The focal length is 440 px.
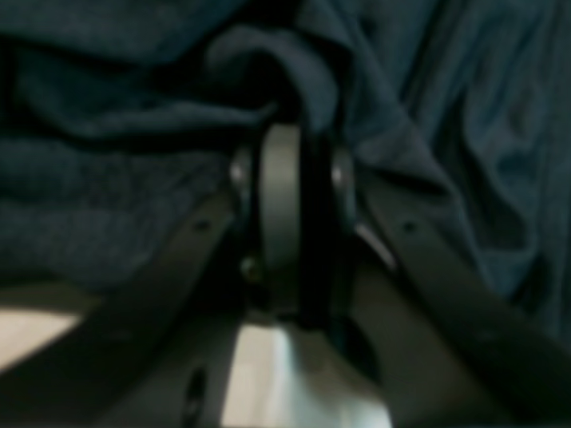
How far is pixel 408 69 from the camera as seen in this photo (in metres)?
0.120

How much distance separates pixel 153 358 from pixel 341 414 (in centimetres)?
7.4

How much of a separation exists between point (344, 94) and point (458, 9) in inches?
1.81

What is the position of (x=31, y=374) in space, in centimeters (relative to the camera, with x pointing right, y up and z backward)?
(-2.9, -1.8, -5.3)

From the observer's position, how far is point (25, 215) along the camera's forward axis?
11.1cm

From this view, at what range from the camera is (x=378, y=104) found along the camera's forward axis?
4.34 inches

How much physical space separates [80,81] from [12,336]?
0.067 metres

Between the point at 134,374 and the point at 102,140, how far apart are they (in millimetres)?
76

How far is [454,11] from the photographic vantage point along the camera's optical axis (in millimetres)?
121

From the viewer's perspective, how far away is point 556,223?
11.5 cm

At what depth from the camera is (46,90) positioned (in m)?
0.111

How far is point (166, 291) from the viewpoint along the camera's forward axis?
6.7cm

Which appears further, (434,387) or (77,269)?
(77,269)

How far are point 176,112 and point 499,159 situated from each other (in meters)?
0.086

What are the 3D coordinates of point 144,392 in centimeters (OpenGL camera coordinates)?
(-1.7, -2.1, -5.4)

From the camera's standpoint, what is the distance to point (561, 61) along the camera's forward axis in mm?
123

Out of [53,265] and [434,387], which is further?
[53,265]

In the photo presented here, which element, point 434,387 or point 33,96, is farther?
point 33,96

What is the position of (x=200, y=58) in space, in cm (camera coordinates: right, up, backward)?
(-2.2, 4.1, -11.5)

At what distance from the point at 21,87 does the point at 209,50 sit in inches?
1.85

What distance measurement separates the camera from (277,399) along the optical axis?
115 mm
